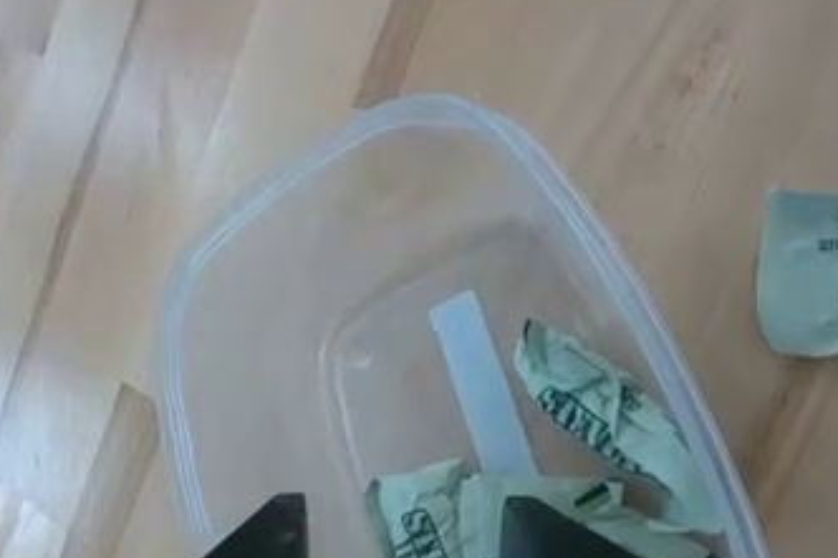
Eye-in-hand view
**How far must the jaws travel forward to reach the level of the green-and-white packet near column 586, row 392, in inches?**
1.8 inches.

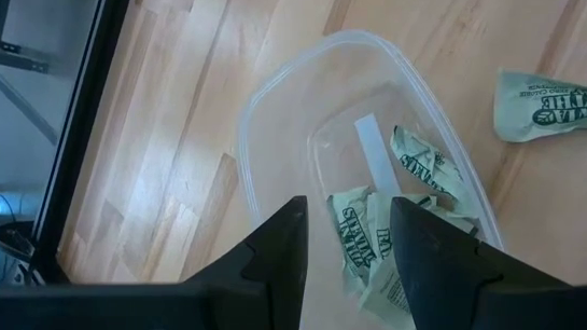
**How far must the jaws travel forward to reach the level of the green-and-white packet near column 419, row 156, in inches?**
1.5 inches.

